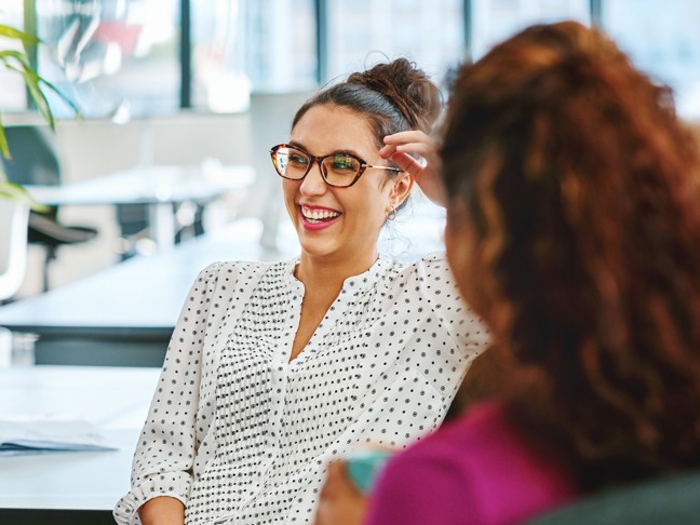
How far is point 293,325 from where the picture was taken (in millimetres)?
1788

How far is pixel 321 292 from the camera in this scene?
1824mm

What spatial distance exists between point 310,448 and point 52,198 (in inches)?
184

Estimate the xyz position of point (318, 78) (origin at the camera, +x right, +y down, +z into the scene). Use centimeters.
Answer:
(-25, -146, 918)

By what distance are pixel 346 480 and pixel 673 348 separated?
0.27m

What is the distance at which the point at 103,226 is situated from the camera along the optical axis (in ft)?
27.9

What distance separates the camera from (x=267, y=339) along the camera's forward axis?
1.78 metres

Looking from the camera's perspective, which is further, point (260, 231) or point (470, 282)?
point (260, 231)

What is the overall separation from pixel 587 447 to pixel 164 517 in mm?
1058

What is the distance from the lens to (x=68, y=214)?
8569mm

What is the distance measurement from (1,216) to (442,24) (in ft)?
15.3

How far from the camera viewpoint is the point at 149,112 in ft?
28.9

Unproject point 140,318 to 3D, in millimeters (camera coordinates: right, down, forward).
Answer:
(-540, 144, 2978)

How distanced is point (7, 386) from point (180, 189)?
3893mm

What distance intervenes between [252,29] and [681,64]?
3.38 meters

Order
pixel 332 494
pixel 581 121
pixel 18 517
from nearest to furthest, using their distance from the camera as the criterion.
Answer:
pixel 581 121 < pixel 332 494 < pixel 18 517

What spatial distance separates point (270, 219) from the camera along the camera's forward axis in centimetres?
396

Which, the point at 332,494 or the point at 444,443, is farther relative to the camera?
the point at 332,494

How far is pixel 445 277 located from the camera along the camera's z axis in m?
1.69

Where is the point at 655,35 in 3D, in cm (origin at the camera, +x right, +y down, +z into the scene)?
(236, -176, 896)

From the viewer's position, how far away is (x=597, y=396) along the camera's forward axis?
0.72 metres

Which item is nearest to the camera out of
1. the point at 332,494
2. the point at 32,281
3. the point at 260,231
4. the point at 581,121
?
the point at 581,121

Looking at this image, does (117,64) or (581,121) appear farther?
(117,64)
